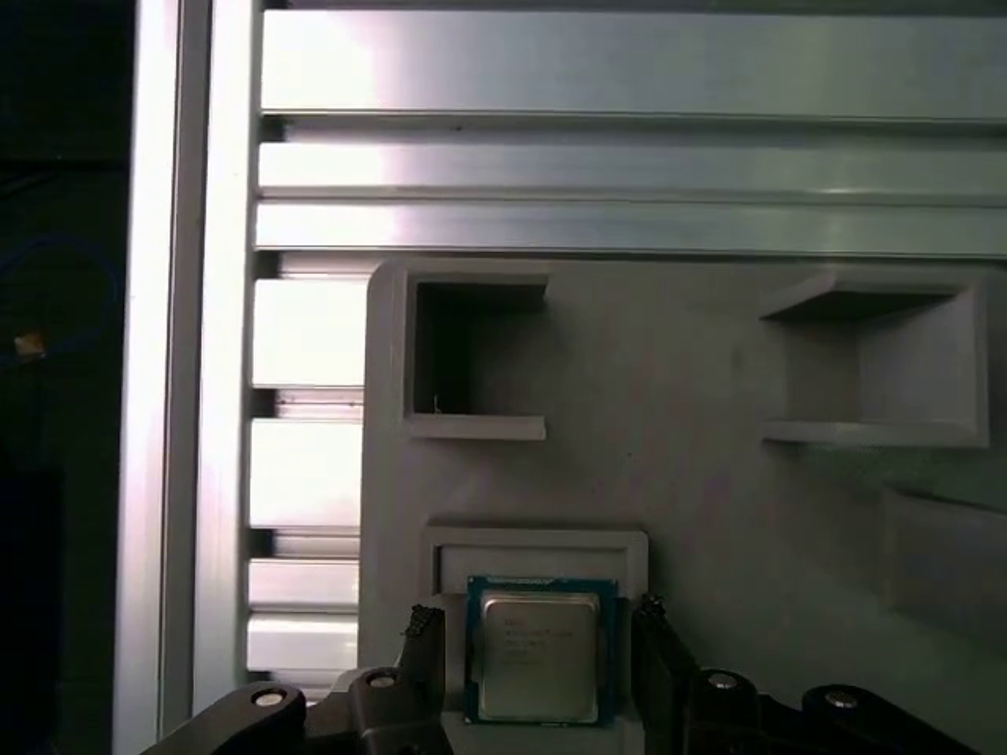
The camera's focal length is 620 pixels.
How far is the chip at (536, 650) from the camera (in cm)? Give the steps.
Real size ≈ 3.6 cm
Edges: (468, 649), (613, 653)
Size in the image = √((613 - 468)² + (653 - 649)²) = 145 px
Depth = focal length × real size / size in the image = 620 × 3.6 / 145 = 15.4 cm
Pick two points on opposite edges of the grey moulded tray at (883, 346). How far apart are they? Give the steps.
Real size ≈ 3.8 cm
Edges: (875, 269), (875, 444)
Size in the image = 444 - 269 = 175 px
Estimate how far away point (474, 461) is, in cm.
17.0
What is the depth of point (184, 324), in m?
0.18
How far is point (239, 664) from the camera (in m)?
0.18
